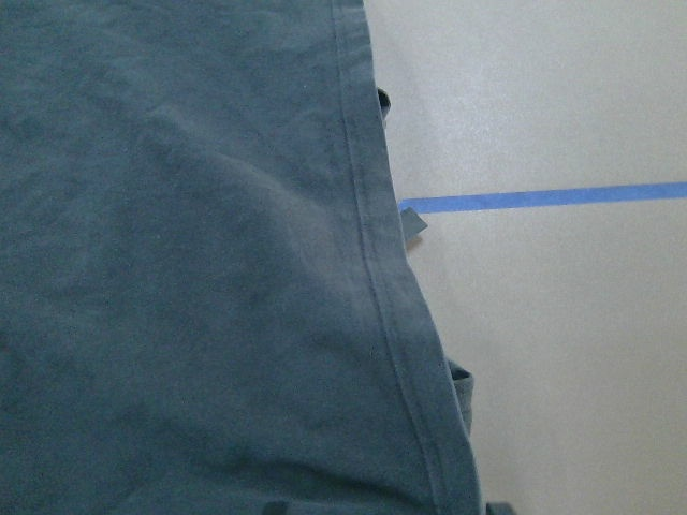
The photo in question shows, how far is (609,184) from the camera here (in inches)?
11.25

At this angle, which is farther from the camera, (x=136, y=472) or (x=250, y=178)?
(x=250, y=178)

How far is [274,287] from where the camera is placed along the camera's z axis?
24.3 cm

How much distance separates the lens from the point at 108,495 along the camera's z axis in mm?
221

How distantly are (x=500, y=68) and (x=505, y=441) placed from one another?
22.8 centimetres

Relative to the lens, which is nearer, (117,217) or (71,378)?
(71,378)

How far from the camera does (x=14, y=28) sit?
0.327m

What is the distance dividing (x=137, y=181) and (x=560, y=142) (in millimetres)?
247

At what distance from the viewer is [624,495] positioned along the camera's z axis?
0.737 ft

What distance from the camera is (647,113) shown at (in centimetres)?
30.4

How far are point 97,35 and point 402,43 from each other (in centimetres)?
19.9

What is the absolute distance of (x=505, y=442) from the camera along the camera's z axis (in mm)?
235

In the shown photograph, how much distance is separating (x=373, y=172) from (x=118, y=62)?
17.7cm

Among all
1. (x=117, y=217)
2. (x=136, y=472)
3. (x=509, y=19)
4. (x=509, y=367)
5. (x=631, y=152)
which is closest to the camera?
(x=136, y=472)

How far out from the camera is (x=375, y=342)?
0.228 metres

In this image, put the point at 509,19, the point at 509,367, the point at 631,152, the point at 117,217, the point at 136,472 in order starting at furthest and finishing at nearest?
the point at 509,19 > the point at 631,152 > the point at 117,217 > the point at 509,367 > the point at 136,472

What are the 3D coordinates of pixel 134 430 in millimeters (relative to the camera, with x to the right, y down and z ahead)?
(-96, 80, 227)

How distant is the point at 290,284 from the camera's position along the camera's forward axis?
24.1 cm

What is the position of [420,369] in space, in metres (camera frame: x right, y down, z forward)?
(0.034, 0.051, 0.222)

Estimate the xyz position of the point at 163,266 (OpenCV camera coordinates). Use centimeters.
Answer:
(-9.4, 0.6, 25.7)

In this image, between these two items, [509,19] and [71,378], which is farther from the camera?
[509,19]

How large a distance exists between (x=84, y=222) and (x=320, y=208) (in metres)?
0.128

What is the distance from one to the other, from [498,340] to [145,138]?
223 mm
